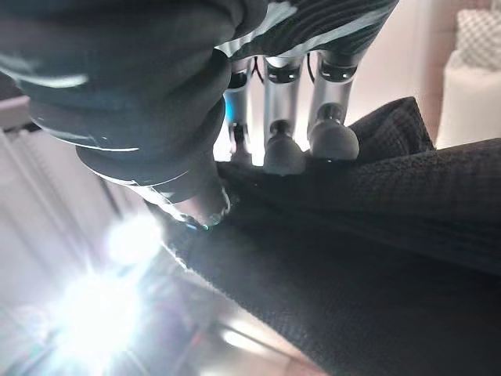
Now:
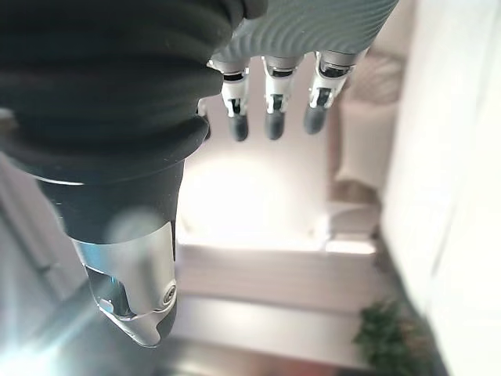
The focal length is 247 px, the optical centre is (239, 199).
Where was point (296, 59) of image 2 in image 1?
on the gripper
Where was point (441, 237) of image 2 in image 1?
out of view
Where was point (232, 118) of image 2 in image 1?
moved
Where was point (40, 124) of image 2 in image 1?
moved
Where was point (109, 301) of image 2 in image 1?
moved
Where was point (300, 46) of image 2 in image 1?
on the gripper
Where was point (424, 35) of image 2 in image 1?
out of view
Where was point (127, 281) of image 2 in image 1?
moved
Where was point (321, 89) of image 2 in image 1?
moved
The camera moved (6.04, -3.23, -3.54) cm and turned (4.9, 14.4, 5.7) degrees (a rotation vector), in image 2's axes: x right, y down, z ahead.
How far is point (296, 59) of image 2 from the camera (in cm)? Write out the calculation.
Same point in image 1: it moves with the camera, so can't triangulate
Depth: about 10.7 cm
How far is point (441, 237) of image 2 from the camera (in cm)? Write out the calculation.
Same point in image 1: out of view, so can't triangulate
Depth: about 87.8 cm
